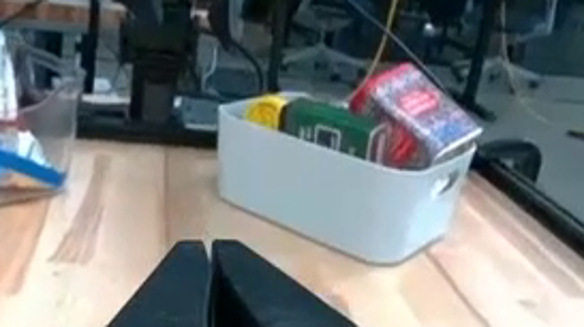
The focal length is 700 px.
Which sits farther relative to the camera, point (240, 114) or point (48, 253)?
point (240, 114)

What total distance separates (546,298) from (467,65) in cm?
482.7

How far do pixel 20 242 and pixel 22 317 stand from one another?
0.10 meters

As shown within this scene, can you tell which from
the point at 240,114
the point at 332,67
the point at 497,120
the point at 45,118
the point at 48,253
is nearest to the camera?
the point at 48,253

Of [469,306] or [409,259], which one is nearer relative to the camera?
[469,306]

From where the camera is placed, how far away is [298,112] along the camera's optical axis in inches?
22.24

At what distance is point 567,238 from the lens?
0.67 metres

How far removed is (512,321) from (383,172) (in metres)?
0.13

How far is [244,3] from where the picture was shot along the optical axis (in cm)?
59.1

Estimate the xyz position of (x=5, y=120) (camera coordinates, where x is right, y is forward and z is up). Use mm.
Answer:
(-235, 543, 36)

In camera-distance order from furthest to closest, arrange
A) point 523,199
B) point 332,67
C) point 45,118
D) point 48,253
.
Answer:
point 332,67, point 523,199, point 45,118, point 48,253

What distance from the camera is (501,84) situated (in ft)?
17.50

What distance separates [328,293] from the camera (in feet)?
1.67

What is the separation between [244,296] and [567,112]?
5278mm

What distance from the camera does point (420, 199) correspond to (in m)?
0.55

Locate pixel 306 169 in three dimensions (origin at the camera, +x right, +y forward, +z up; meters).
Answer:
(0.010, 0.567, -0.005)

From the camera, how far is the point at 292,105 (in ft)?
1.86

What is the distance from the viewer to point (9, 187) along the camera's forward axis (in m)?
0.56

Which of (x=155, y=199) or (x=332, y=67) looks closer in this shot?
(x=155, y=199)

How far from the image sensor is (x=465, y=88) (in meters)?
4.93

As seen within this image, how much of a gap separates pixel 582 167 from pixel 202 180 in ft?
11.95

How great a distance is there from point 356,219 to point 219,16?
196 millimetres

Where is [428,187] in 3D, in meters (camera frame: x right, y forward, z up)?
(0.100, 0.555, -0.018)
